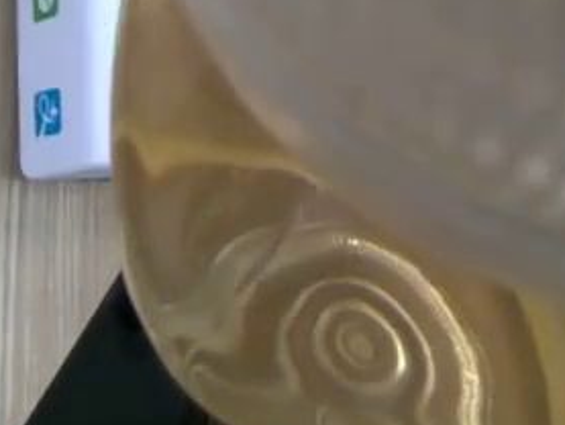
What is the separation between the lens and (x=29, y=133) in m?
0.294

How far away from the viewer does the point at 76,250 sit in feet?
1.067

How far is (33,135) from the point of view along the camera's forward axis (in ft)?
0.960

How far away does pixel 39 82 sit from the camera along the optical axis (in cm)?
28.9

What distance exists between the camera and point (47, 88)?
286 mm

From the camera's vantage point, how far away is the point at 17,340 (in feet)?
1.006

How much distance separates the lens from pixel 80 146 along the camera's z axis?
27.6cm

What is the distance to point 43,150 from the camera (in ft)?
0.951
